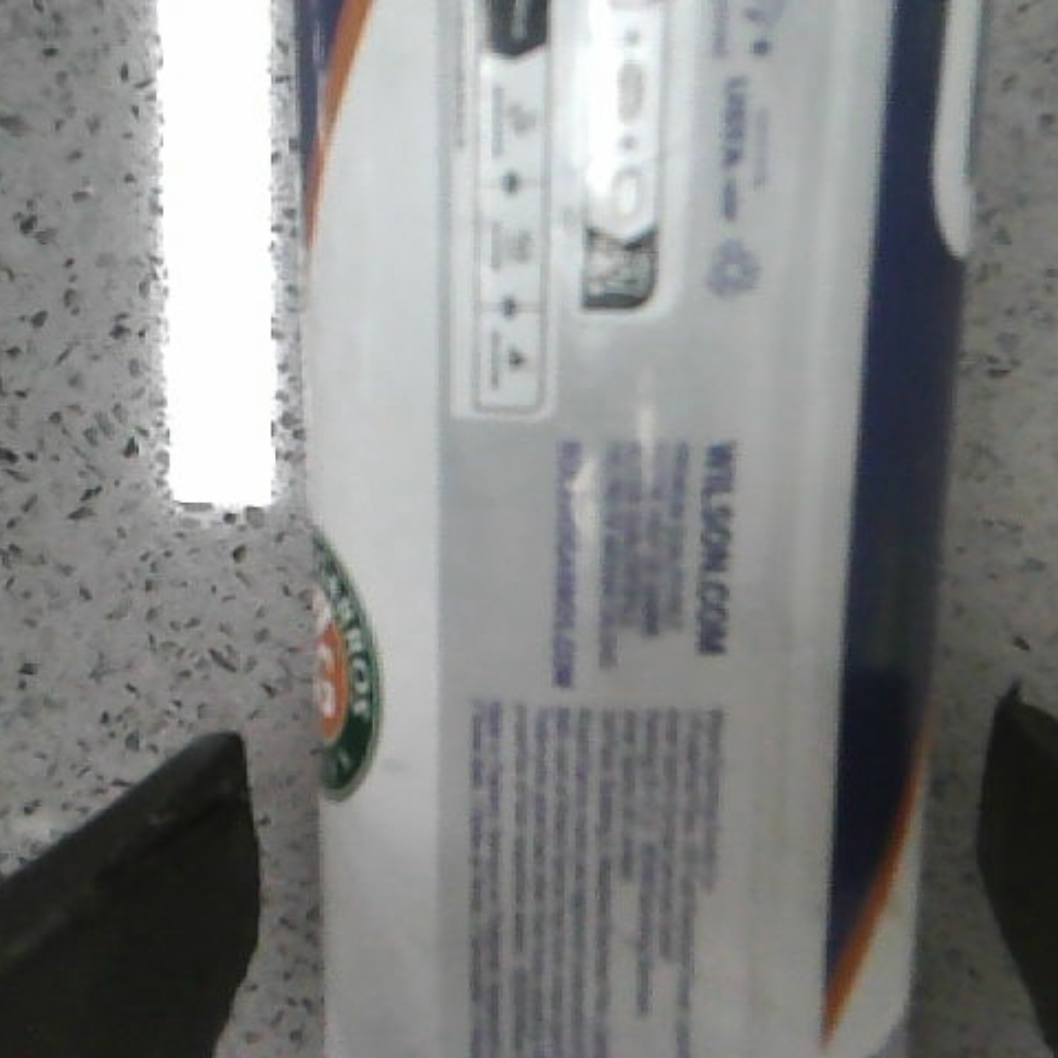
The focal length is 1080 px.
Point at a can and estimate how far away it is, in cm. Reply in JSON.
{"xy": [638, 243], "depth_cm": 8.1}
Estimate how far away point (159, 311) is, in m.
0.153
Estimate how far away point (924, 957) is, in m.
0.187
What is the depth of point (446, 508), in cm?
8.6
